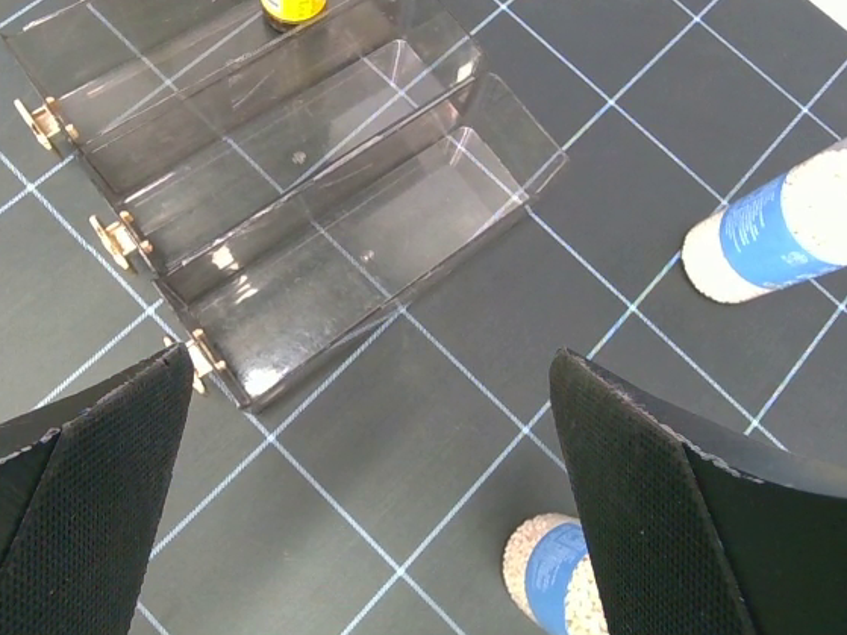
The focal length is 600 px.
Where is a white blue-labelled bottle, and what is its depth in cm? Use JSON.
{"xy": [793, 232], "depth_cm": 30.3}
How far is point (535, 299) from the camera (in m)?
0.38
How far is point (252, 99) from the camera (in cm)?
36.8
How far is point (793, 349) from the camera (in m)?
0.39
